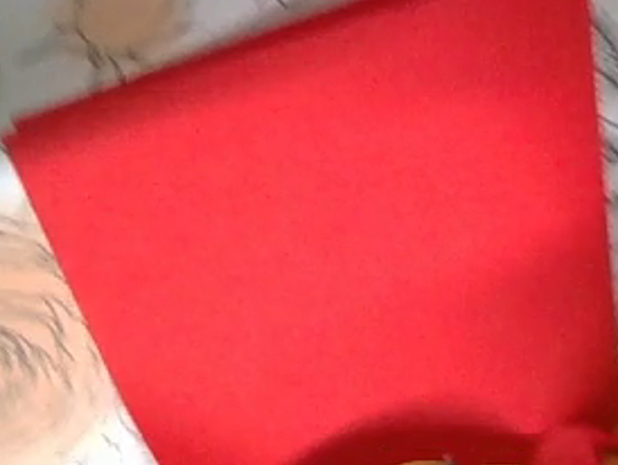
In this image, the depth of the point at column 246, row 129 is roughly 0.14 m.
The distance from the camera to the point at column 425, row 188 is 0.16 m.
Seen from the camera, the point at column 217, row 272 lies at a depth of 0.14 m.
